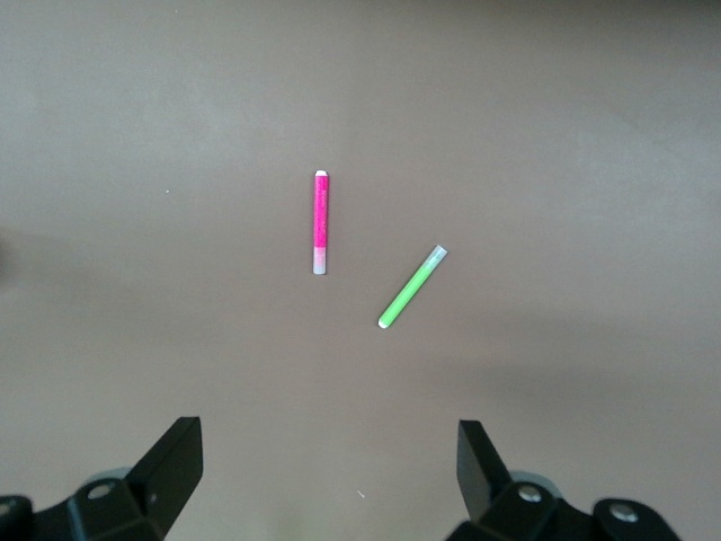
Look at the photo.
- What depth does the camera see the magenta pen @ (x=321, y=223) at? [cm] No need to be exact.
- The camera is 57 cm from the magenta pen @ (x=321, y=223).
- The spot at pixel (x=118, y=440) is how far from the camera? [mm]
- It's about 640 mm away.
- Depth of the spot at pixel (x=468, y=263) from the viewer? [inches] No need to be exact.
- Approximately 23 in.
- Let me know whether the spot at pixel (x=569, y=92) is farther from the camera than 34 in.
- no
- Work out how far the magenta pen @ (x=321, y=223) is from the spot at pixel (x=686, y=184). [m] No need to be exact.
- That's roughly 0.46 m.
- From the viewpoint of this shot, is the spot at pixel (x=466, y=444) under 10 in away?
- yes
